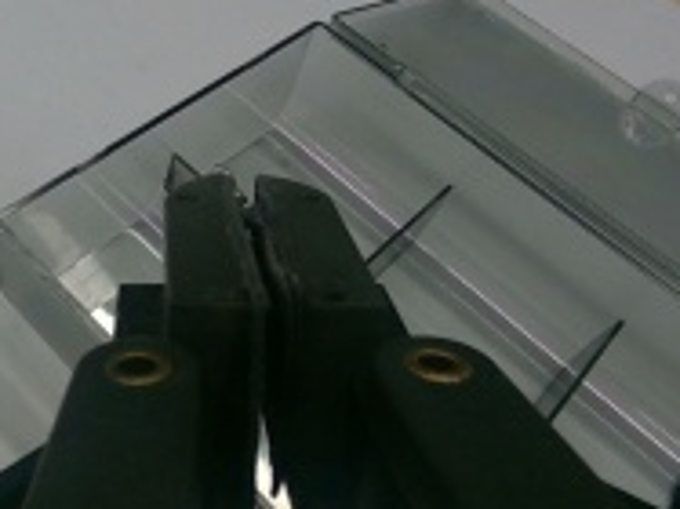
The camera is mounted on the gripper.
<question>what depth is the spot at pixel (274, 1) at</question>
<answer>The camera is 320 mm from the spot at pixel (274, 1).</answer>
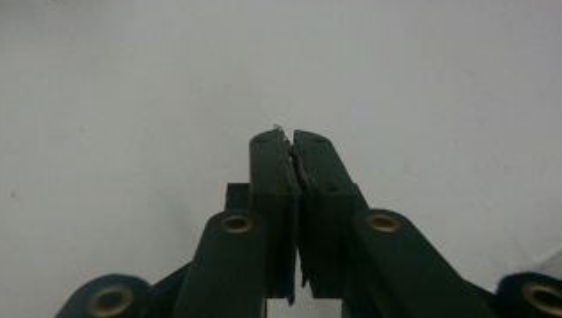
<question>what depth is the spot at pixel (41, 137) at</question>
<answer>The camera is 175 mm from the spot at pixel (41, 137).</answer>
